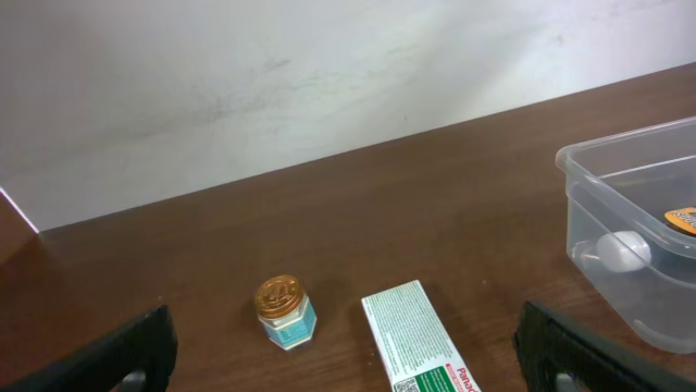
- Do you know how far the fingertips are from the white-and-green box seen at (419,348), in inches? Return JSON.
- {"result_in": 6.4}
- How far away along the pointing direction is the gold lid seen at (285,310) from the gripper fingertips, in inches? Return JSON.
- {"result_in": 5.4}
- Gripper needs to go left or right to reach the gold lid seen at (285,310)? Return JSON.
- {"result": "left"}
